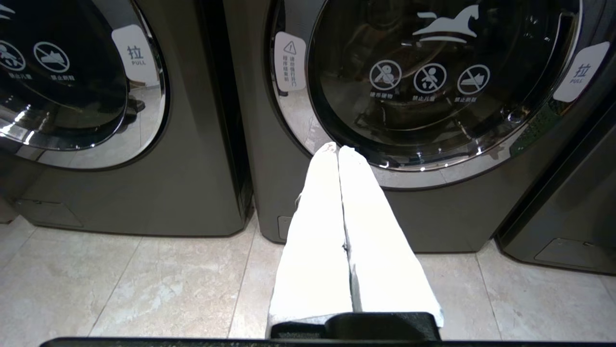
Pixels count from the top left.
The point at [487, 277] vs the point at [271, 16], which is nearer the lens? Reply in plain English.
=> Going with the point at [271, 16].
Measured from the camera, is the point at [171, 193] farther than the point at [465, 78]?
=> Yes
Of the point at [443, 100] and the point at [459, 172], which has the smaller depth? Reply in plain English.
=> That would be the point at [443, 100].
